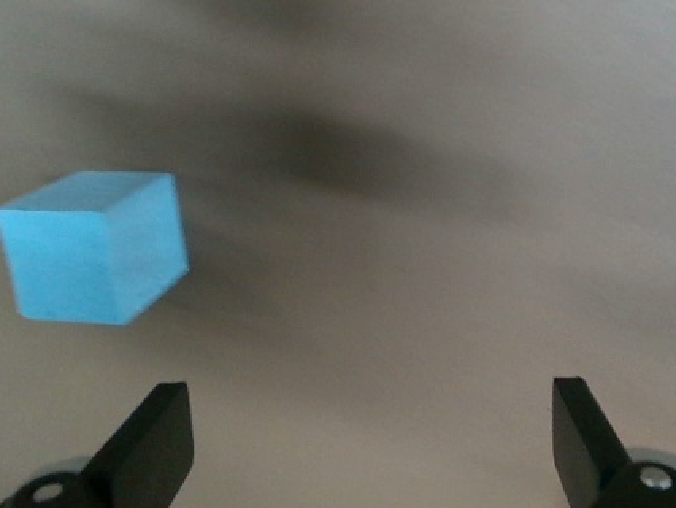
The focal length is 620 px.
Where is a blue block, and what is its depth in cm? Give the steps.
Location: (94, 242)
Opposite edges: (8, 265), (183, 233)
Apparent size = √((183 - 8)² + (265 - 233)²) = 178 px
Actual size ≈ 8.4 cm
Depth = focal length · actual size / apparent size = 620 · 8.4 / 178 = 29.3 cm
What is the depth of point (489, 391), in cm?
34.3
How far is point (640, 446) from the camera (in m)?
0.337
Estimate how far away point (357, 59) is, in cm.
30.1
